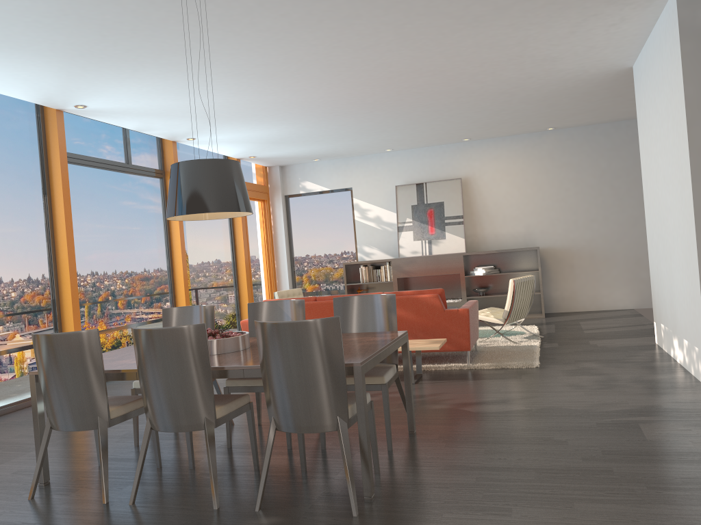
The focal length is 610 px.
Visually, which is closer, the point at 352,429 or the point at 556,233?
the point at 352,429

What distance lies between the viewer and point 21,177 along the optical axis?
6393mm

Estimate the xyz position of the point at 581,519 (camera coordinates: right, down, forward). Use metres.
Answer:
(1.03, 1.17, 2.71)

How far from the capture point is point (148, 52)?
521cm

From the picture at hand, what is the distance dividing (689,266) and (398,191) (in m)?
6.51

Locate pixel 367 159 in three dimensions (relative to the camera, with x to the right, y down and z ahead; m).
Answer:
(0.33, -1.84, 11.43)

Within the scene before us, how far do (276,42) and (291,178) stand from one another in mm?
6727

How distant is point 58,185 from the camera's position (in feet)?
21.9

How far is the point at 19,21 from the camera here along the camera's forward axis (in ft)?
14.3

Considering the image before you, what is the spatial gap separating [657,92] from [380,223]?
20.4 ft

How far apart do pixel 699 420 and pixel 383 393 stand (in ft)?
6.87

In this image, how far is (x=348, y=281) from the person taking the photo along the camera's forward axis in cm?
1105

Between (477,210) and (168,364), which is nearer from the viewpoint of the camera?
(168,364)

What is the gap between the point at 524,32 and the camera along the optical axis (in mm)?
5469

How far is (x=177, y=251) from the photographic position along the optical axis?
347 inches

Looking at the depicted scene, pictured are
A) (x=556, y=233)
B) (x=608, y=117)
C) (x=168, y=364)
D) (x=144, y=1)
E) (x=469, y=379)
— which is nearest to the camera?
(x=168, y=364)

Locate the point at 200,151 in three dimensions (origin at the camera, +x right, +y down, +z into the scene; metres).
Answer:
(-2.45, -1.73, 9.88)

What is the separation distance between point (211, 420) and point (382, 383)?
44.5 inches

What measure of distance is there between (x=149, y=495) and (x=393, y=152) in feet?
28.6

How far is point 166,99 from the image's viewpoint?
665cm

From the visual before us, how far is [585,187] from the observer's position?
10.3 metres

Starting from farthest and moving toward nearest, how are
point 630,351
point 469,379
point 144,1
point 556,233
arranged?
point 556,233 → point 630,351 → point 469,379 → point 144,1
